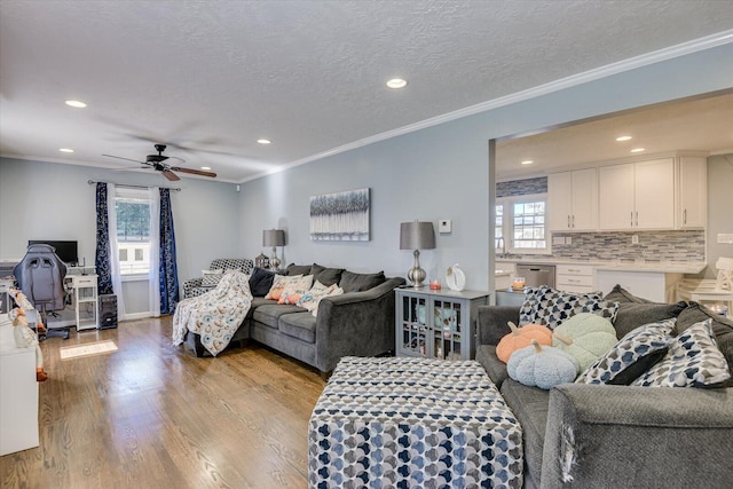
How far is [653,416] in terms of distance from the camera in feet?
3.87

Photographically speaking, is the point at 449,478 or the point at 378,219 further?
the point at 378,219

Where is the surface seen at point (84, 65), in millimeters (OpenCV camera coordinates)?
(-1864, -1180, 2488)

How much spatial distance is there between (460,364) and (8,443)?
8.99ft

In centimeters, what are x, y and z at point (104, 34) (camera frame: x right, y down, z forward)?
(-147, -117, 211)

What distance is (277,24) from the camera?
2.03 m

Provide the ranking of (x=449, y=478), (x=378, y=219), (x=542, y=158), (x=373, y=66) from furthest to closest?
(x=542, y=158)
(x=378, y=219)
(x=373, y=66)
(x=449, y=478)

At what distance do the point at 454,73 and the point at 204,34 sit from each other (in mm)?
1624

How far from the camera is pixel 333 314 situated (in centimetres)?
334

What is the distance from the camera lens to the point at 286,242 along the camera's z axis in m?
5.85

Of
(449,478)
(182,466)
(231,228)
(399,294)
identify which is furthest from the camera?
(231,228)

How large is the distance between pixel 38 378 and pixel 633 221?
639 centimetres

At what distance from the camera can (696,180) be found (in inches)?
191

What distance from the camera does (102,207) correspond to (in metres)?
5.63

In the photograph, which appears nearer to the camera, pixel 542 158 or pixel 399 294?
pixel 399 294

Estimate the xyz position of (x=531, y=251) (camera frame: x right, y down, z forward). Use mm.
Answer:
(2804, 116, 6387)

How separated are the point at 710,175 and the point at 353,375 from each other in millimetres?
5582

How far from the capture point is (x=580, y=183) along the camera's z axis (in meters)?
5.58

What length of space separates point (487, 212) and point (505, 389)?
5.55ft

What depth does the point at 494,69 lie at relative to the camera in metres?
2.60

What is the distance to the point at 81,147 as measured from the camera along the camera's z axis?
15.3 feet

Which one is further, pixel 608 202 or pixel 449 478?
pixel 608 202

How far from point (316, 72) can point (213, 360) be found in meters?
3.05
